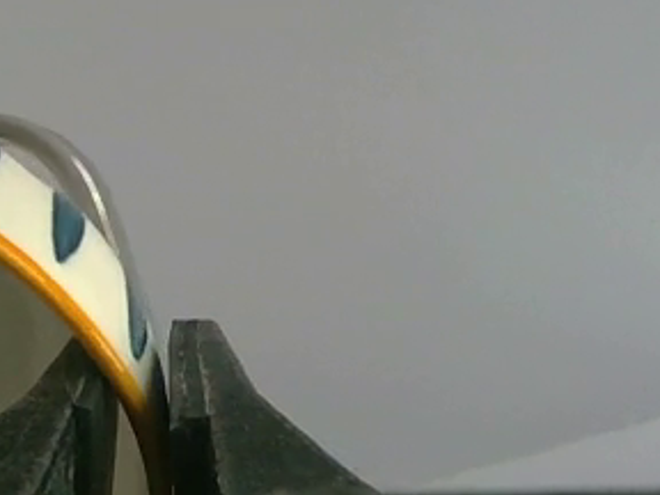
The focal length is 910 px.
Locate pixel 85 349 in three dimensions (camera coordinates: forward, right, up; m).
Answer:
(0.115, -0.032, -0.013)

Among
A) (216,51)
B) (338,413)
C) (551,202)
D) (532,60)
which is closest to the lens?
(216,51)

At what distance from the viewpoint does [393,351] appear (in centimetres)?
67.2

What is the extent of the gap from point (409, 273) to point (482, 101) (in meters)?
0.135

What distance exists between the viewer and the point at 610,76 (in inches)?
21.83

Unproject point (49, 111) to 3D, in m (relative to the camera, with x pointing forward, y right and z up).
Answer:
(0.499, -0.161, 0.078)

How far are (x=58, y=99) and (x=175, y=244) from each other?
12.7cm

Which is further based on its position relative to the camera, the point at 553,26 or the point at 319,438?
the point at 319,438

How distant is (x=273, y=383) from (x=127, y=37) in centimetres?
29.4

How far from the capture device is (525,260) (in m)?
0.637

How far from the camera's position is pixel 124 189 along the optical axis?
543mm

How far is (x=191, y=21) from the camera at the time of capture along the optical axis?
1.580 ft

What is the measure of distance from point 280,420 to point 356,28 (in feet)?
1.412

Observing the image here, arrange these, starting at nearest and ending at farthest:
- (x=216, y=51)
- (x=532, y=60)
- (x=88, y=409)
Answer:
(x=88, y=409), (x=216, y=51), (x=532, y=60)

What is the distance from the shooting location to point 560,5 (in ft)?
1.702

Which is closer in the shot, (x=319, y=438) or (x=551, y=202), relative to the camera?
(x=551, y=202)

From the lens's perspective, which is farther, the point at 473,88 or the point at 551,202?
the point at 551,202

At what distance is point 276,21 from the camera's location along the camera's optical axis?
49.1 centimetres

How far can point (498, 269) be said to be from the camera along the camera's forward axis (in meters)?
0.639

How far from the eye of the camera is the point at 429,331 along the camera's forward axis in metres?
0.665

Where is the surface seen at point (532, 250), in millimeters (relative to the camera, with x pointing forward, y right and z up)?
(634, 133, -2)

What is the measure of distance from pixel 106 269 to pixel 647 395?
70.1cm

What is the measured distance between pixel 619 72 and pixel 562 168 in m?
0.069
